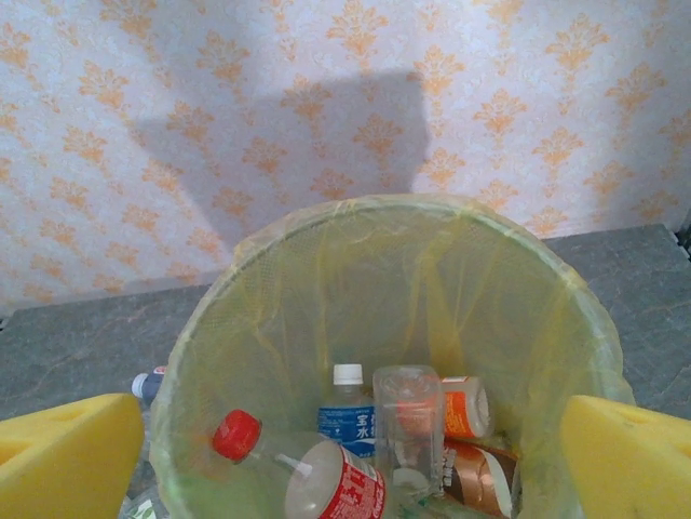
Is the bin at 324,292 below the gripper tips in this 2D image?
no
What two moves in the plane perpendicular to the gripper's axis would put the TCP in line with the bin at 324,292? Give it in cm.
2.3 left, 12.1 down
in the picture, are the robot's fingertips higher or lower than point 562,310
lower
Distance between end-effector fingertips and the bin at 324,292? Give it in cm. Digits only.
28.2
